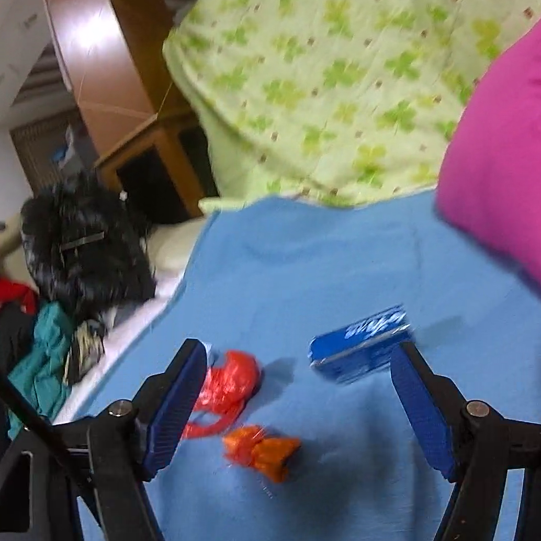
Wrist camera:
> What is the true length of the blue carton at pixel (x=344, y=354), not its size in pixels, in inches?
about 3.5 in
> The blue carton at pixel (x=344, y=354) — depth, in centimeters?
about 26.4 cm
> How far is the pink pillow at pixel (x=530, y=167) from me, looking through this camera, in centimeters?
about 25.0 cm
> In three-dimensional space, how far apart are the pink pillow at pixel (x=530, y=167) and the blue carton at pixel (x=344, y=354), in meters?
about 0.259 m
